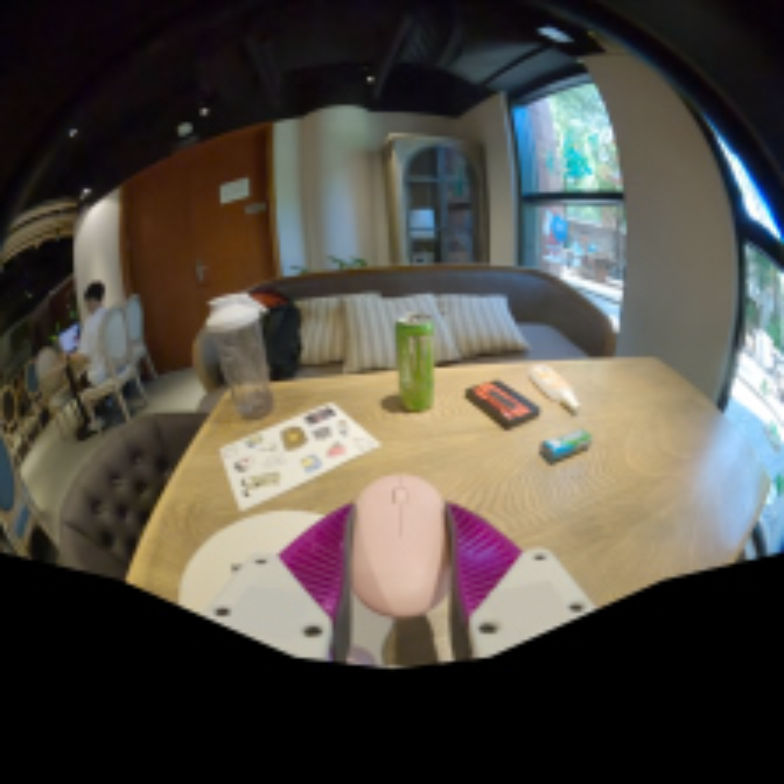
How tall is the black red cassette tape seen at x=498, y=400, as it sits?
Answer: 1.7 centimetres
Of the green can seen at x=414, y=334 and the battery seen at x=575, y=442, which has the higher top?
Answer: The green can
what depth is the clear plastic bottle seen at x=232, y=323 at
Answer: 41.4 centimetres
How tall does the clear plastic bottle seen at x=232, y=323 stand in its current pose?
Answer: 20.6 centimetres
